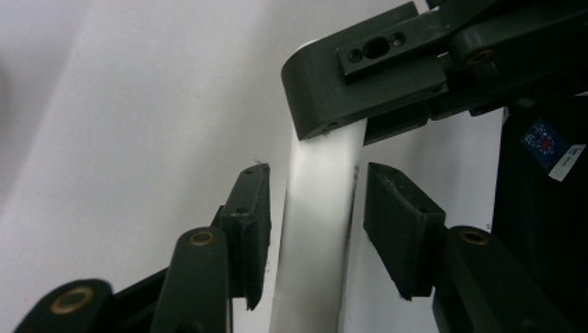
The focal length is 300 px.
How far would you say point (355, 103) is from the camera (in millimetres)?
64

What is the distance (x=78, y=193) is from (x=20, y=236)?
0.116ft

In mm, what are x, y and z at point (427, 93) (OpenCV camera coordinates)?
(28, -15, 63)

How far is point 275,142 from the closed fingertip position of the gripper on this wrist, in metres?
0.072

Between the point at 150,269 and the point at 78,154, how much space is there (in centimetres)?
7.8

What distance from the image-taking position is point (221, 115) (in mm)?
180

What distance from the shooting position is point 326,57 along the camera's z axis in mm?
66

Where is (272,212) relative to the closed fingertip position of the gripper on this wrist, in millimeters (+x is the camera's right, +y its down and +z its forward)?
(-22, 19, 57)

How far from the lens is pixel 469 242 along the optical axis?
0.080 metres

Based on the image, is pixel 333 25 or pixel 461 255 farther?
pixel 333 25

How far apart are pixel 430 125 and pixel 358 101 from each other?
143 mm

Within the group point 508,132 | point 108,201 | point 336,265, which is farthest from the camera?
point 508,132

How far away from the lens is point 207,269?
6.7cm

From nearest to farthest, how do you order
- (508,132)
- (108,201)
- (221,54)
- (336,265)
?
1. (336,265)
2. (108,201)
3. (221,54)
4. (508,132)

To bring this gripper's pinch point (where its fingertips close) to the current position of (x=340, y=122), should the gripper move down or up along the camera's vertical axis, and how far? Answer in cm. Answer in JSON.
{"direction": "up", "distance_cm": 1.7}

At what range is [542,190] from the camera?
0.295 m

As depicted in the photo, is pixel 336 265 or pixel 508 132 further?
pixel 508 132

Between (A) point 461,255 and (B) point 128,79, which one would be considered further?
(B) point 128,79

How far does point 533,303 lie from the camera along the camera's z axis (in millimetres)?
61

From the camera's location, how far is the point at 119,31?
0.187 metres

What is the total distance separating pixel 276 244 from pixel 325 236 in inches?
4.02

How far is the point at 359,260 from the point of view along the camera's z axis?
0.168m

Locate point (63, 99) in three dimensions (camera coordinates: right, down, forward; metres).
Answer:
(-0.136, -0.040, 0.176)

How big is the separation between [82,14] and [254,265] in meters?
0.201

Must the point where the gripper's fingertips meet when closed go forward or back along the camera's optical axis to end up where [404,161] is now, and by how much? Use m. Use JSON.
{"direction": "forward", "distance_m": 0.068}

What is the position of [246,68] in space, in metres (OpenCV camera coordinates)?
(-0.030, -0.061, 0.187)

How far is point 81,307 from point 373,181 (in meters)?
0.094
